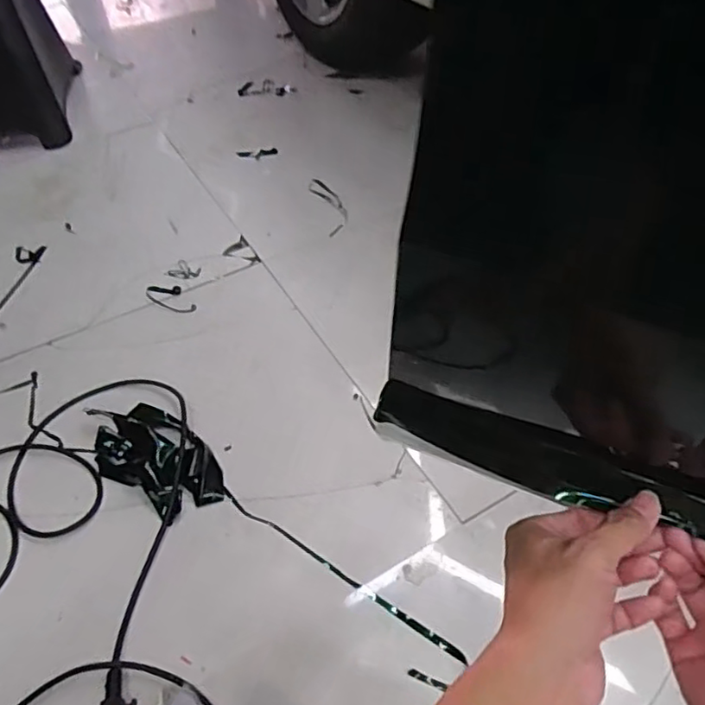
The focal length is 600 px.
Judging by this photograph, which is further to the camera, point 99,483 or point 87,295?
point 87,295

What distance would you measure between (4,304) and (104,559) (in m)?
0.561

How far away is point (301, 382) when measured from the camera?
0.926 meters

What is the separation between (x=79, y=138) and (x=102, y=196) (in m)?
0.276

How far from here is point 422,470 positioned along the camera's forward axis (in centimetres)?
82.8

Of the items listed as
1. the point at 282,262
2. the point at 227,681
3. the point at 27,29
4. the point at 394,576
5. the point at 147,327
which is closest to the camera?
the point at 227,681

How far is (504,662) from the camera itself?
0.270 metres

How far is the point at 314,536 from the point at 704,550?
20.43 inches

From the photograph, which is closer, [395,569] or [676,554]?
[676,554]

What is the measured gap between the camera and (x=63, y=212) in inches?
48.39

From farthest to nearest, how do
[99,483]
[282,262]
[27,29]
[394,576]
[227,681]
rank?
[27,29]
[282,262]
[99,483]
[394,576]
[227,681]

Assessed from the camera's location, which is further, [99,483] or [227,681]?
[99,483]

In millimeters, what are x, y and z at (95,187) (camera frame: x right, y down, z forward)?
(-555, -355, 1292)

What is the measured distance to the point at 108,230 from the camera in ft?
3.857

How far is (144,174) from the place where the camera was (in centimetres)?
130.0

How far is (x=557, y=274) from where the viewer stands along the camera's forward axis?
0.586 meters

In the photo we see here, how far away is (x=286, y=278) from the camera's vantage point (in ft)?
3.563

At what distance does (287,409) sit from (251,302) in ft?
0.774

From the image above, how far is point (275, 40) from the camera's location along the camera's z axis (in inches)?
70.11

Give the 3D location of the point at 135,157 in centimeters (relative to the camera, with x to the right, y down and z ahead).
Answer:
(-48.9, -43.8, 134.7)

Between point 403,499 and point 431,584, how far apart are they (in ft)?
0.375

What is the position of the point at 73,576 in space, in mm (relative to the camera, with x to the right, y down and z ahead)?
(-341, 273, 730)

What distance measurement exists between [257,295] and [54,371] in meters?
0.347
